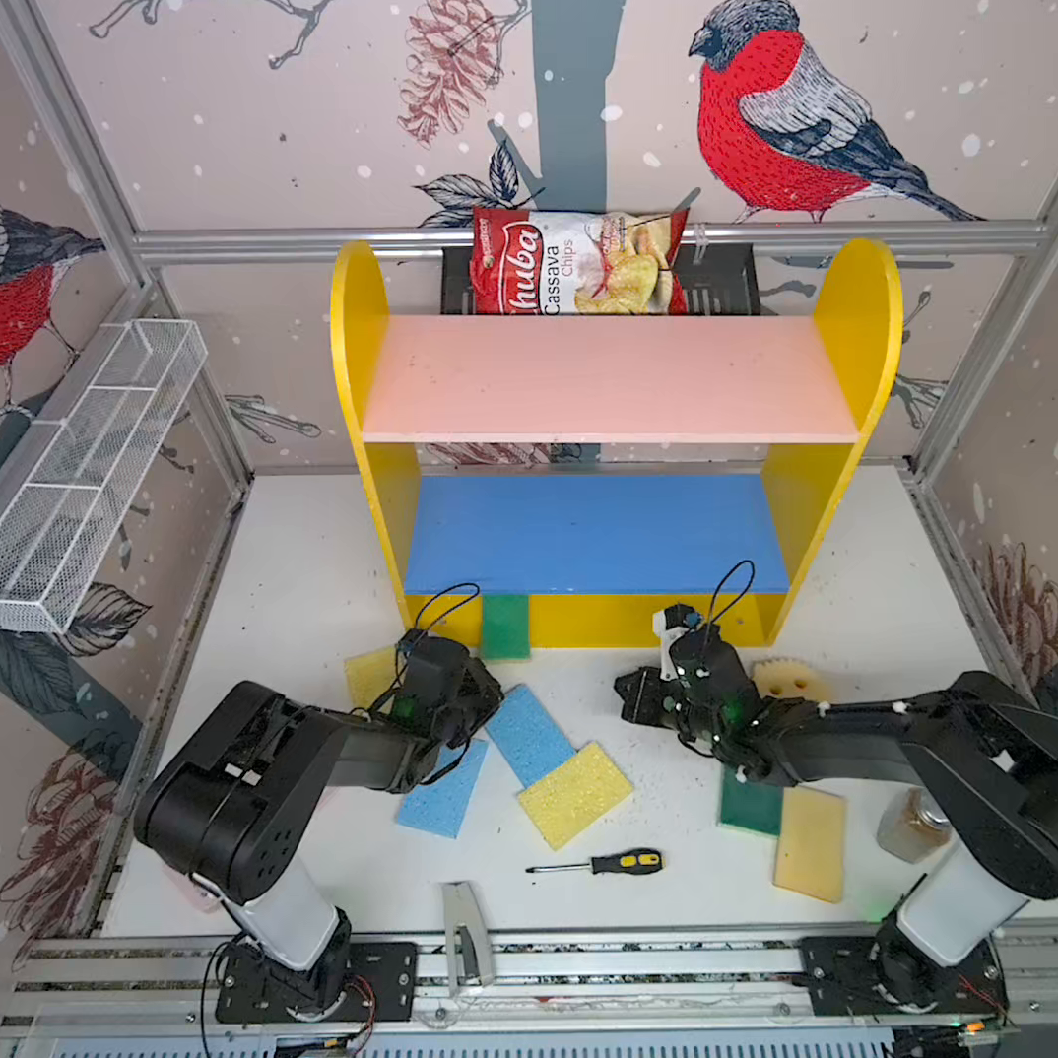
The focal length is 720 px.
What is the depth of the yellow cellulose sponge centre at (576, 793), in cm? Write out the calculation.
Actual size ≈ 12.0 cm
Endpoints: (534, 821), (617, 765)
Size in pixels = √((617 − 534)² + (821 − 765)²) = 100 px
Depth = focal length × actual size ÷ size in pixels = 720 × 12.0 ÷ 100 = 86.4 cm
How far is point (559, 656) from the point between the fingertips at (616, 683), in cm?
9.1
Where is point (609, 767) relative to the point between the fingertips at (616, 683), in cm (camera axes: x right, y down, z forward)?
-1.3, 9.5, -4.4
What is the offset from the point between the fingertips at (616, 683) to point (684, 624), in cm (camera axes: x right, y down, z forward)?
7.3, -8.8, -8.1
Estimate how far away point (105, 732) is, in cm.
91.1
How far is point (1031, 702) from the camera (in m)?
1.001
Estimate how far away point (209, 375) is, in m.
1.120
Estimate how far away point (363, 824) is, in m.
0.855
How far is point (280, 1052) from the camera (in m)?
0.720
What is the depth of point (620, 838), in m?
0.852
